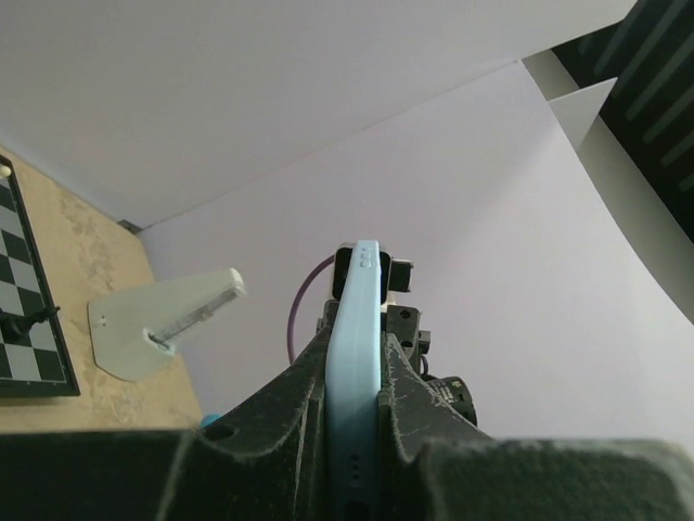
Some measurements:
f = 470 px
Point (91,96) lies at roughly 67.7 cm from the camera.
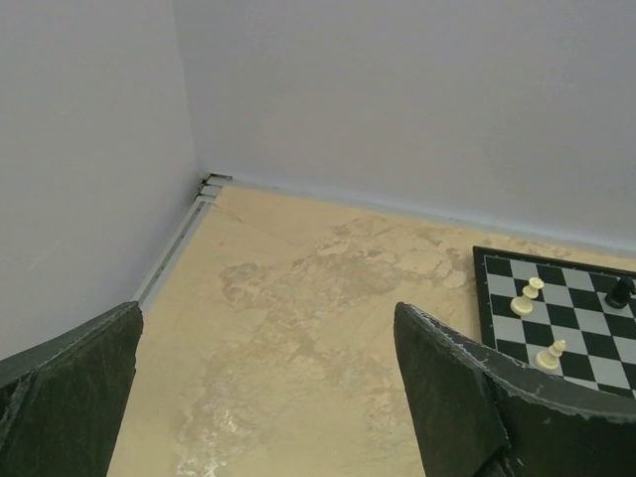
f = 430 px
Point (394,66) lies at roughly 58.1 cm from the camera.
